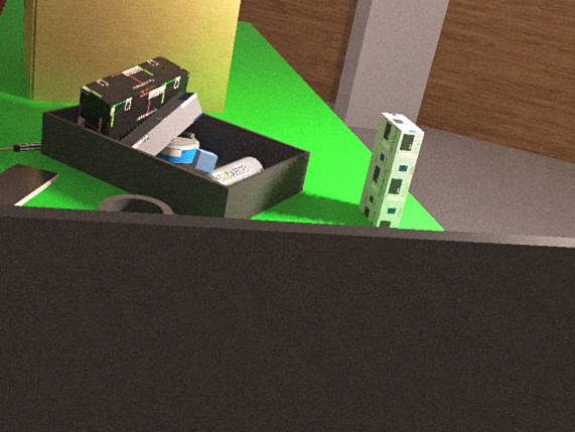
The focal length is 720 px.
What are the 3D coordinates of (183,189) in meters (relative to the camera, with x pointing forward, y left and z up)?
(1.104, 0.158, 0.040)

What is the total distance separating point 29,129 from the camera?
1.33 m

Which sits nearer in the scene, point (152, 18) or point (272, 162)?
point (272, 162)

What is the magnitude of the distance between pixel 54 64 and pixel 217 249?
3.318ft

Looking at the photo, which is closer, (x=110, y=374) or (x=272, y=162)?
(x=110, y=374)

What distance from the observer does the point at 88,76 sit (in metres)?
1.49

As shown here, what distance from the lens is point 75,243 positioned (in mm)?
564

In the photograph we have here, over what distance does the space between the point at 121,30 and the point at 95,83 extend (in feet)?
1.06

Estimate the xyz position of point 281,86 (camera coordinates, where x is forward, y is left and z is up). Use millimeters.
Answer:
(1950, 16, 349)

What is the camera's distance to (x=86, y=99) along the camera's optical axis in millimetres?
1178

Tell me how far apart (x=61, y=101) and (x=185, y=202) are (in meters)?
0.54

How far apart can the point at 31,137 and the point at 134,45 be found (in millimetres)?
325

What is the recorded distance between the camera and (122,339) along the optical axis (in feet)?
2.02

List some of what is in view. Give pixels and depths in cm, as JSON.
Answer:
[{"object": "screwdriver", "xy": [14, 148], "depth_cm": 121.7}, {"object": "box", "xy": [390, 170], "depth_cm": 117.3}, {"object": "block", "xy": [204, 160], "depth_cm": 114.2}]

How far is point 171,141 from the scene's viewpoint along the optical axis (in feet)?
4.27

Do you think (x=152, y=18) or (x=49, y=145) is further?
(x=152, y=18)

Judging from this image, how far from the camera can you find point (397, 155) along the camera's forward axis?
45.64 inches

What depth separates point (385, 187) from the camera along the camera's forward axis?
46.72 inches
